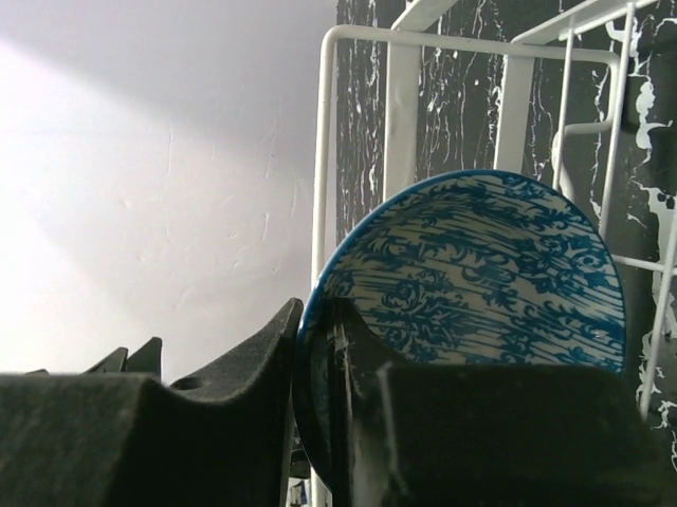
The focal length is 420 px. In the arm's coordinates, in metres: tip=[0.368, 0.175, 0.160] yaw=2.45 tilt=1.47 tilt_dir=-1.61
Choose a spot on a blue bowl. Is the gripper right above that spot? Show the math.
Blue bowl: pixel (478, 268)
Going straight down, the gripper lands at: (545, 300)
Offset right in the picture ≈ -0.007 m
Offset up in the picture ≈ 0.013 m
Picture right, in the arm's axes = (cos(yaw), sin(yaw)) = (cos(2.45), sin(2.45)) = (-0.770, 0.638)
Picture up, in the arm's axes = (-sin(yaw), cos(yaw)) = (-0.638, -0.770)
Move = offset right × picture right + offset up × picture up = -0.007 × (-0.770, 0.638) + 0.013 × (-0.638, -0.770) = (-0.003, -0.014) m
Goal = tip + move = (0.368, 0.175) + (-0.003, -0.014) = (0.365, 0.161) m
Length of the move = √((-0.003)² + (-0.014)²) = 0.014 m
Lined up (within 0.02 m)? 0.014 < 0.02, so yes
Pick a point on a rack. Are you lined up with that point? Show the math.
Rack: pixel (405, 37)
Going straight down, the gripper lands at: (545, 300)
Offset right in the picture ≈ -0.008 m
Offset up in the picture ≈ 0.107 m
Picture right, in the arm's axes = (cos(yaw), sin(yaw)) = (cos(2.45), sin(2.45)) = (-0.770, 0.638)
Picture up, in the arm's axes = (-sin(yaw), cos(yaw)) = (-0.638, -0.770)
Move = offset right × picture right + offset up × picture up = -0.008 × (-0.770, 0.638) + 0.107 × (-0.638, -0.770) = (-0.062, -0.087) m
Goal = tip + move = (0.368, 0.175) + (-0.062, -0.087) = (0.306, 0.088) m
Length of the move = √((-0.062)² + (-0.087)²) = 0.107 m
Lined up (within 0.02 m)? 0.107 ≥ 0.02, so no
